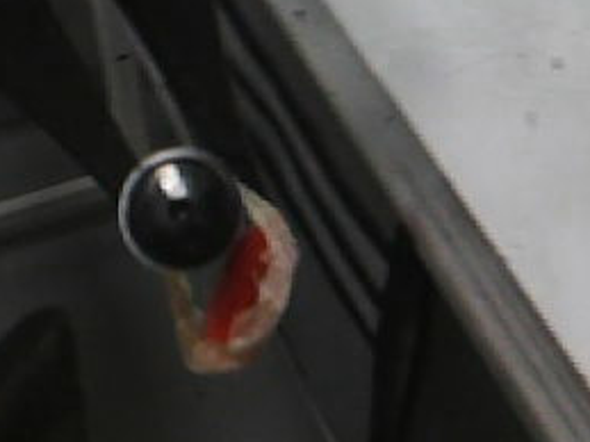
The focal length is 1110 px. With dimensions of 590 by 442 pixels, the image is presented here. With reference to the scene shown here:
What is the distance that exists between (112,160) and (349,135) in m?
0.166

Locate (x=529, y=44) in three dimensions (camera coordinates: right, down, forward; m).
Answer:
(0.073, -0.054, 0.339)

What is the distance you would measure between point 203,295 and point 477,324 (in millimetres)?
154

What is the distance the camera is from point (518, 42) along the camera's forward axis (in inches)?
13.50

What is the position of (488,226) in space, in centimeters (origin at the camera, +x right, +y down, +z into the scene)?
(5.9, 0.2, 34.0)

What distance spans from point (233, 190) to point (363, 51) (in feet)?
0.694

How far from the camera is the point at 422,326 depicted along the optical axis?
1.829 ft

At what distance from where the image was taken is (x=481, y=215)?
0.343 metres

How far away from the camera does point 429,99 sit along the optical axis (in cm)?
36.5

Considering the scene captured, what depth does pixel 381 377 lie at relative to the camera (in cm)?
61.1

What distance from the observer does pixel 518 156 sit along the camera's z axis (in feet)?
1.105

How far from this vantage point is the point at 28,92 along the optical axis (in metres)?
0.224

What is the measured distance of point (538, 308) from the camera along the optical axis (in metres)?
0.324

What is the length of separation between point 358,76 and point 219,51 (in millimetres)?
167

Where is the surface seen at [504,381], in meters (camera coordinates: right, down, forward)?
(0.060, 0.046, 0.327)

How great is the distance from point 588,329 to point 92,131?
0.514 feet

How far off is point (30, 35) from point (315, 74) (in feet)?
0.609

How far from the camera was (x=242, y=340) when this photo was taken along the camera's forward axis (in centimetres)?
19.8
